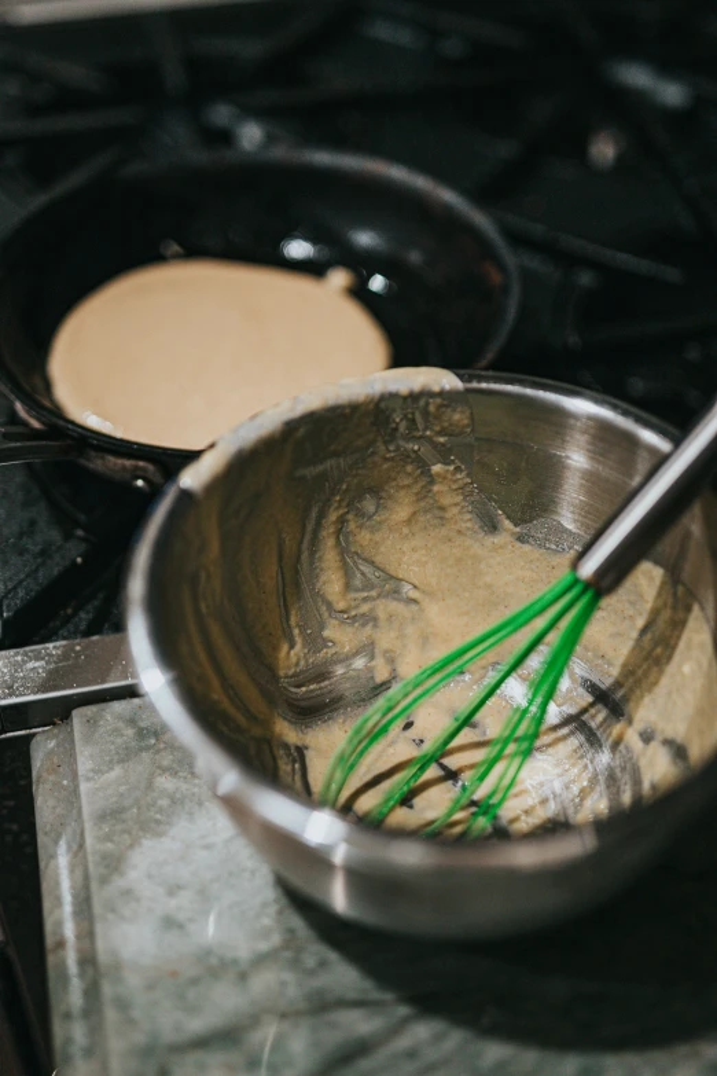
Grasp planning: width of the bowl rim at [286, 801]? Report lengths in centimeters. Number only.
18.5
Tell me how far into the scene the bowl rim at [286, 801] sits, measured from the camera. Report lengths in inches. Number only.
20.0
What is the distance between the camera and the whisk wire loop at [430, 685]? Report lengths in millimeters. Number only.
637
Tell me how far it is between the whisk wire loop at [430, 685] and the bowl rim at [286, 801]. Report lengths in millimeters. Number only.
140
